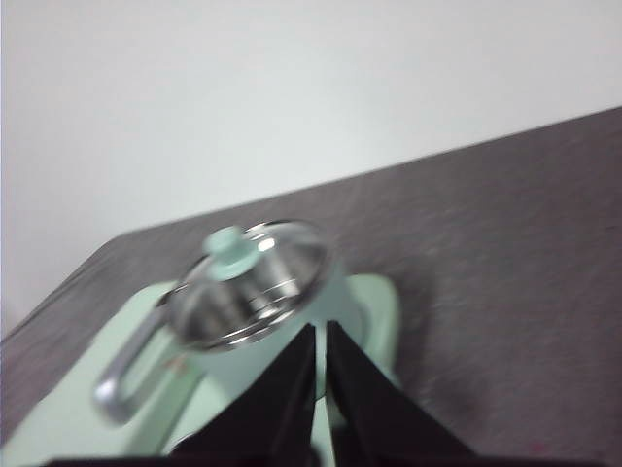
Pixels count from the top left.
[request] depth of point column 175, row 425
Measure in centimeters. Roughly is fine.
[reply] Point column 175, row 425 sits about 39 centimeters away.
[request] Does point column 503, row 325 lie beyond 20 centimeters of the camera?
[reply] Yes.
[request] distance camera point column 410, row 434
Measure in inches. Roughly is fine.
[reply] Roughly 3 inches from the viewpoint.
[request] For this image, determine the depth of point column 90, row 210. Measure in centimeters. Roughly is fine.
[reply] Estimated at 108 centimeters.
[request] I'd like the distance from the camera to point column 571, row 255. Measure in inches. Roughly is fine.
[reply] It's about 17 inches away.
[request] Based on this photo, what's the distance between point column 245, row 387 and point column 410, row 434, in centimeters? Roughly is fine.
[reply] It's about 29 centimeters.
